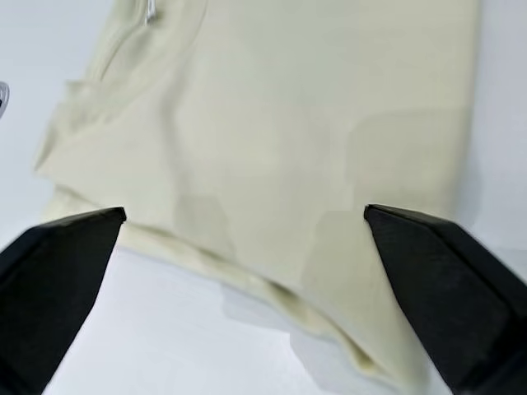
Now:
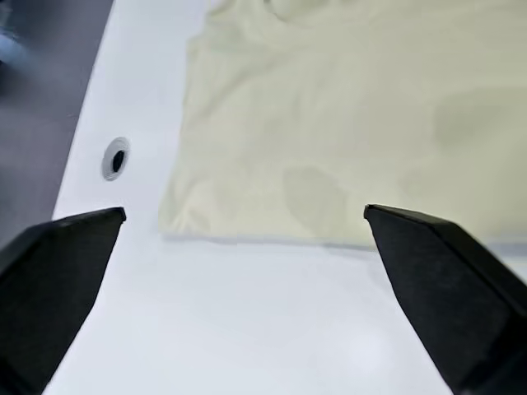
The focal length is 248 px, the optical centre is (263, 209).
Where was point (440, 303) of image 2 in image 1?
on the gripper
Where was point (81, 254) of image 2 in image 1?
on the gripper
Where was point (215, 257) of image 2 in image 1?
hidden
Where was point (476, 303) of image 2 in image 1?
on the gripper
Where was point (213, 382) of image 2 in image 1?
out of view
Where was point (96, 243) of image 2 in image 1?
on the gripper
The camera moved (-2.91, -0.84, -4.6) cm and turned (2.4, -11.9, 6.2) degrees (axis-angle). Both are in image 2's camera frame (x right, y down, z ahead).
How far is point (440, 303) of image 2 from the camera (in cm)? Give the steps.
Match in image 1: it moves with the camera, so can't triangulate
Depth ≈ 6.2 cm
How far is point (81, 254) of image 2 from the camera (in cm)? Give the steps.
Match in image 1: it moves with the camera, so can't triangulate
Depth ≈ 7.6 cm
